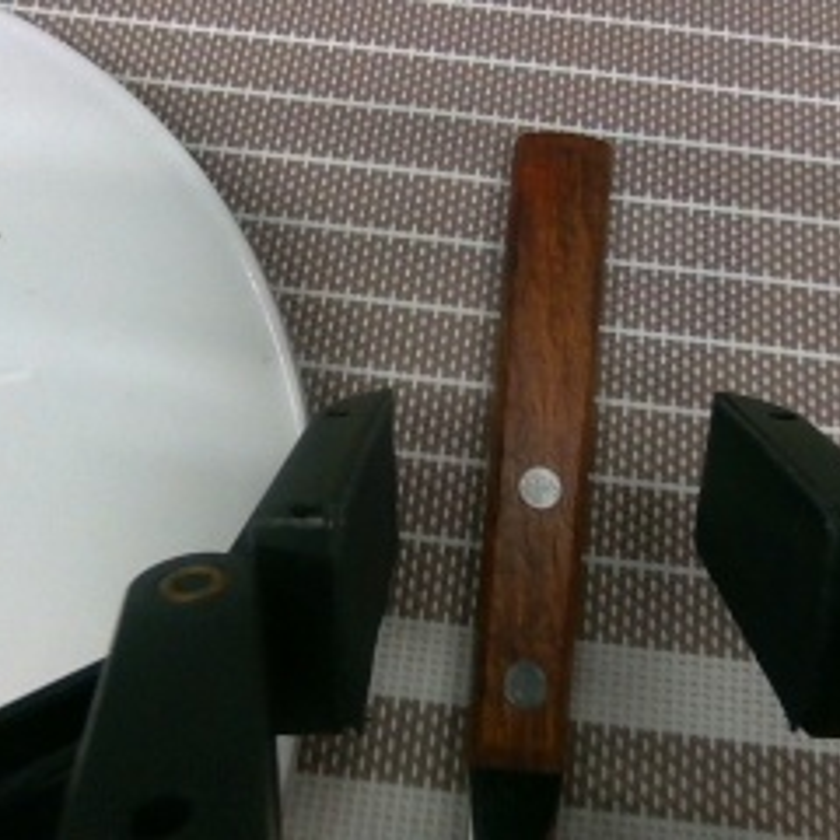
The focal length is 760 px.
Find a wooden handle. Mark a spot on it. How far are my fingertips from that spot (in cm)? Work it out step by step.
Where the fingertips would meet: pixel (534, 463), depth ≈ 11.2 cm
Wooden handle: pixel (561, 166), depth ≈ 12.5 cm
Forward = object depth - fingertip depth = 12.5 - 11.2 = 1.3 cm
Right of the fingertips ≈ 0.5 cm
Down from the fingertips ≈ -4.8 cm
Total distance = √(forward² + right² + down²) = √(1.3² + 0.5² + (-4.8)²) = 5.0 cm
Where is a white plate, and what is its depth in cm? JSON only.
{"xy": [19, 418], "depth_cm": 11.5}
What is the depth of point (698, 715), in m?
0.110
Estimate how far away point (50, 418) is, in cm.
11.5
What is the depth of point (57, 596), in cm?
10.8
